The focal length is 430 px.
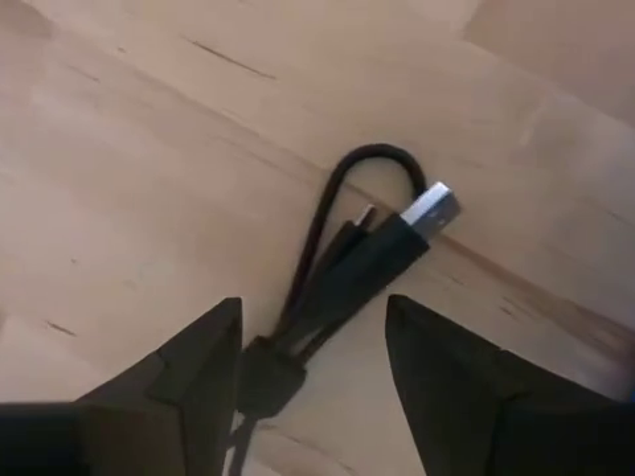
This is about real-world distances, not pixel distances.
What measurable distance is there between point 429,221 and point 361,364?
0.047m

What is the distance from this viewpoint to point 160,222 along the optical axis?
126 millimetres

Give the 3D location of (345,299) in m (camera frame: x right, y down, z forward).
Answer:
(0.008, 0.017, 0.119)

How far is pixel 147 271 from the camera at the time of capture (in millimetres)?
128

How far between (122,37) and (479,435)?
0.129m

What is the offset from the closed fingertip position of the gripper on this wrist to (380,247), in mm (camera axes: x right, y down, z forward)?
(16, -17, 4)

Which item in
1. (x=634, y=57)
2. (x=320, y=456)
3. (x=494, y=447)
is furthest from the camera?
(x=320, y=456)

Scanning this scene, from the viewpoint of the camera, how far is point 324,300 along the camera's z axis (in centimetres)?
12.0

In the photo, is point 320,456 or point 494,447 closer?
point 494,447

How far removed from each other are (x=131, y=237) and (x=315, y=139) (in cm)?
6.3

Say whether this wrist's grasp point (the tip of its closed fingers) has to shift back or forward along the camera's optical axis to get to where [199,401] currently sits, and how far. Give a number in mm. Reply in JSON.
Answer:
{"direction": "back", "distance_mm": 47}

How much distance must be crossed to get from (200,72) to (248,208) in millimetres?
40

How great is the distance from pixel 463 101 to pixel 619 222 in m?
0.052

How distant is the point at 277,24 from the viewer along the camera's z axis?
0.115 m

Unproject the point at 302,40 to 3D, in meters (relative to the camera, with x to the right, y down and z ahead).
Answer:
(-0.004, -0.053, 0.115)

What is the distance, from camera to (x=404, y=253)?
0.375 feet

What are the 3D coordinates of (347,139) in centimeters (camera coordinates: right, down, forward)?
(0.8, -2.7, 11.9)

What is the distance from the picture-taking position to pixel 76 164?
4.88 inches

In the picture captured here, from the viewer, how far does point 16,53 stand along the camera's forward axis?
0.119m

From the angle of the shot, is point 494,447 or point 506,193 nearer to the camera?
point 494,447

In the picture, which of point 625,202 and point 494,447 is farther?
point 625,202

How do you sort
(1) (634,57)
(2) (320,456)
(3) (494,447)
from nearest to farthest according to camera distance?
(3) (494,447) → (1) (634,57) → (2) (320,456)

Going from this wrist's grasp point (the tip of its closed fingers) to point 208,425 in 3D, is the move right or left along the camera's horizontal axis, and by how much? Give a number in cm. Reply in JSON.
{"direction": "left", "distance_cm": 1.8}

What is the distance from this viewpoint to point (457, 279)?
0.407 ft

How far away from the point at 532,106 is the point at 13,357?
0.580 feet

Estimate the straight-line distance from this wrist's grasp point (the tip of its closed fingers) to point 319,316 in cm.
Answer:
1.2

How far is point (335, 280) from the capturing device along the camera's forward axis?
11.8 cm
